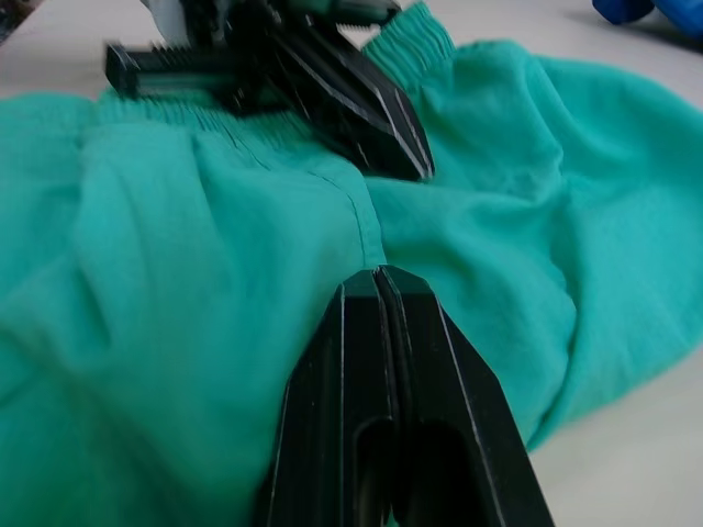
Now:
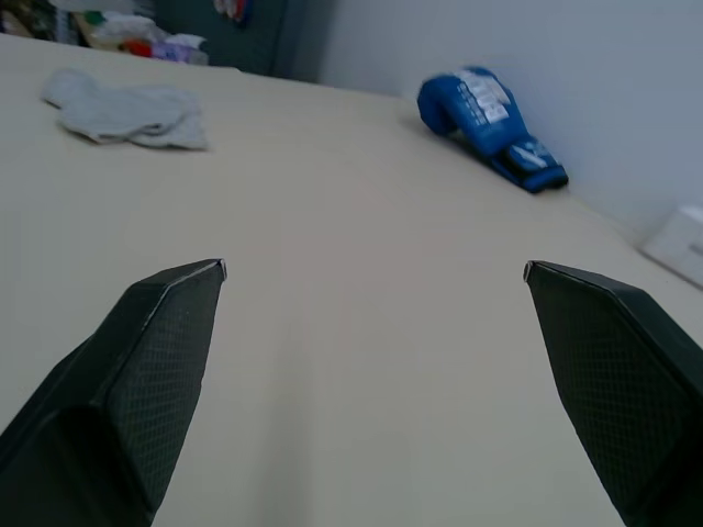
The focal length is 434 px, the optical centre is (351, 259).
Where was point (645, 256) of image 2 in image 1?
out of view
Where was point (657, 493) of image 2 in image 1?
on the gripper
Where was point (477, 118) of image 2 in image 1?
out of view
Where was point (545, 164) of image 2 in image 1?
out of view
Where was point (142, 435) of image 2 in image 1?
on the gripper
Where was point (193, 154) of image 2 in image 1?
hidden
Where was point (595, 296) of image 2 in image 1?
on the gripper
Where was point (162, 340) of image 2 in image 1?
on the gripper
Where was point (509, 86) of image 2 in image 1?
out of view
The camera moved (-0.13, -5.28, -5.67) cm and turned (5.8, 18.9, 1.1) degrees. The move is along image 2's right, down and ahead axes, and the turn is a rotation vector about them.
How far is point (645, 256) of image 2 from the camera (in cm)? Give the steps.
Same point in image 1: out of view, so can't triangulate
Depth ≈ 55.6 cm
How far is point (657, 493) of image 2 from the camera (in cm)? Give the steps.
Same point in image 1: it moves with the camera, so can't triangulate
Depth ≈ 6.1 cm
